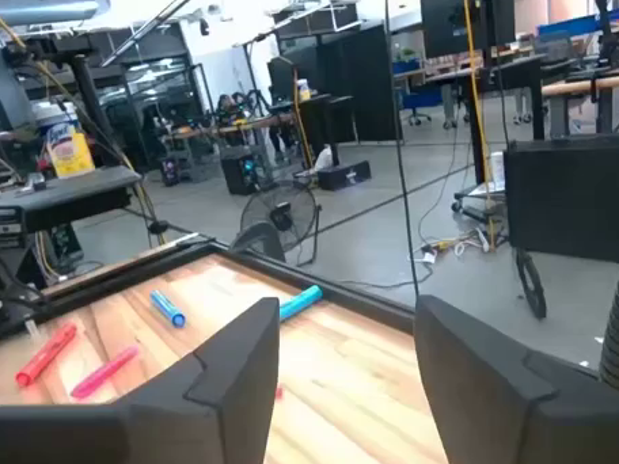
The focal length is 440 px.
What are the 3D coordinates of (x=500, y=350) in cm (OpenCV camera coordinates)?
(3.2, 2.0, 7.5)

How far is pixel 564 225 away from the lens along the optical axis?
84.89 inches

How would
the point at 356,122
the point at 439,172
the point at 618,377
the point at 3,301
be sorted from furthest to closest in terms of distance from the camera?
the point at 356,122 > the point at 439,172 > the point at 3,301 > the point at 618,377

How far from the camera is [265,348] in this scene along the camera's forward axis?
0.081m

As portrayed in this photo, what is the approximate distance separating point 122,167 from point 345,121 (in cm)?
489.1

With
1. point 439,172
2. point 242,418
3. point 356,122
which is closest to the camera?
point 242,418

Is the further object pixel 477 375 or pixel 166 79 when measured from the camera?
pixel 166 79

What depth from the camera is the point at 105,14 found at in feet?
18.219

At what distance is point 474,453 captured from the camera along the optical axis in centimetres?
7.7

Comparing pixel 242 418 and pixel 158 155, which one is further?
pixel 158 155

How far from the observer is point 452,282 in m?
2.288

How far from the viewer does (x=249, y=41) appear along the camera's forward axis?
574.5 cm

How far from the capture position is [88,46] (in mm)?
1196

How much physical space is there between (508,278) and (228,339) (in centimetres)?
235.2

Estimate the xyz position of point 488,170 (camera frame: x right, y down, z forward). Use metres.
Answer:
(1.365, -0.472, 3.375)

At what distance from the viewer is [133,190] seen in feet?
3.391

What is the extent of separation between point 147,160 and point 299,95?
8.475ft

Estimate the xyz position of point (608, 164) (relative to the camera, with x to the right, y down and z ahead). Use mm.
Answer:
(1309, -293, 1919)

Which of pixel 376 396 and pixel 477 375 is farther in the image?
pixel 376 396

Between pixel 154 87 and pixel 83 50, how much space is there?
16.952 ft

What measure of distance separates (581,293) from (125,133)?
5708 millimetres

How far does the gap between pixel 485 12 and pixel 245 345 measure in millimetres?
2753

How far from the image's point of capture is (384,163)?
17.733ft
